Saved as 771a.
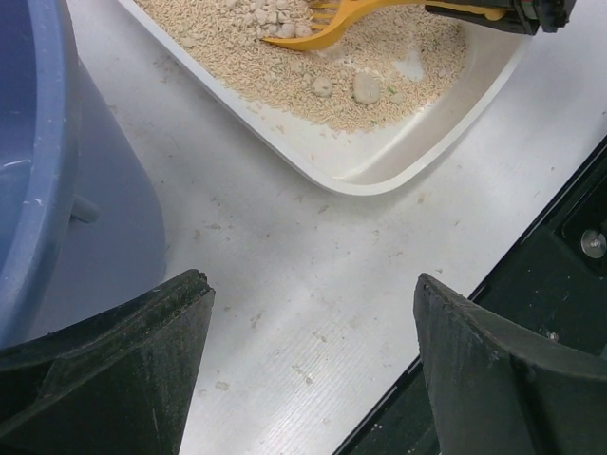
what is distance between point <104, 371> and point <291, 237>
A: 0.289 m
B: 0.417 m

A

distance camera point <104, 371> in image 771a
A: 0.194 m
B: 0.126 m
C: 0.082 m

C

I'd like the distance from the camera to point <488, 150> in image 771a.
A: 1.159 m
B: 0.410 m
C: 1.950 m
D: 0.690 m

B

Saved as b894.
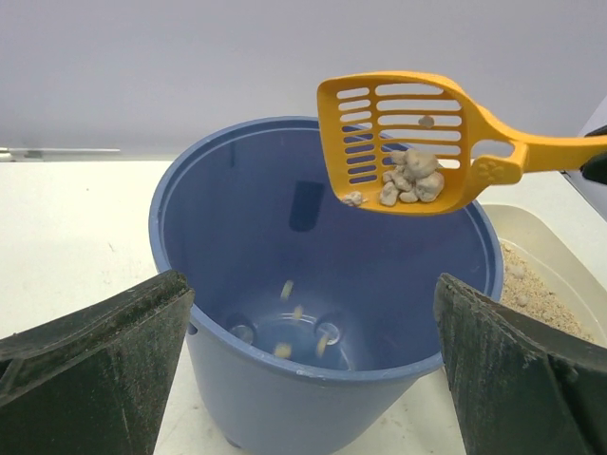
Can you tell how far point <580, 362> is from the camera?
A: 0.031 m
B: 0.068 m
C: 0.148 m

B

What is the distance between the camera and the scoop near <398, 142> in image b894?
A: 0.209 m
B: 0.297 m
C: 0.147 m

B

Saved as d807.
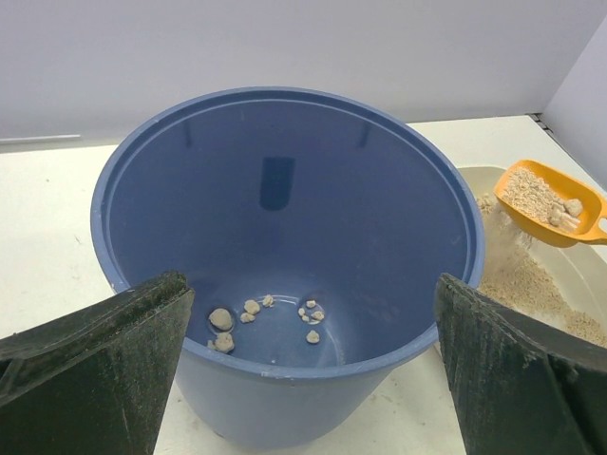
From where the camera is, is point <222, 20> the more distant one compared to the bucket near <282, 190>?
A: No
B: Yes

B

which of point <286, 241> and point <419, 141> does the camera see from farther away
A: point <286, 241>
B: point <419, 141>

A

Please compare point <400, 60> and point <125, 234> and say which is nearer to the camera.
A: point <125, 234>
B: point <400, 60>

A

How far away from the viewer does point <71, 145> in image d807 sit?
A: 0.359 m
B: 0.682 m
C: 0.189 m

B

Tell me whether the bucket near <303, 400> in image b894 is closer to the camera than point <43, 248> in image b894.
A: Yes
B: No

A

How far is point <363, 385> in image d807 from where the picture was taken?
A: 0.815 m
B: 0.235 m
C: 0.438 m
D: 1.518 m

B

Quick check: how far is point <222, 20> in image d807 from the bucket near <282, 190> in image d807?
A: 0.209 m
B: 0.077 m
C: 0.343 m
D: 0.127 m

C

